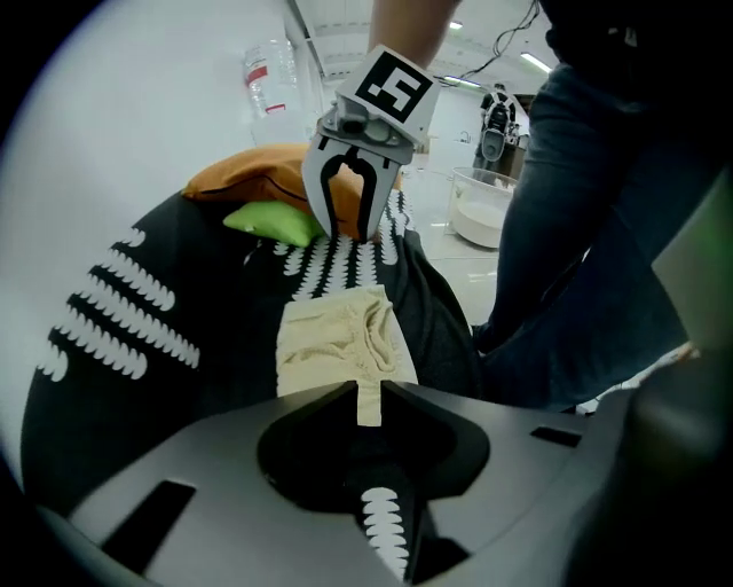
Operator: Find the distance between the shorts at (339, 337) and the camera. Give it in mm. Return JSON.
Robot: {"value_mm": 264}
Operator: Find the distance between the spot at pixel (518, 350) and the camera. Give it in mm. Return JSON.
Robot: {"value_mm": 246}
Operator: Find the distance between the spot at pixel (313, 351) and the camera. Give it in mm. Return JSON.
Robot: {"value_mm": 252}
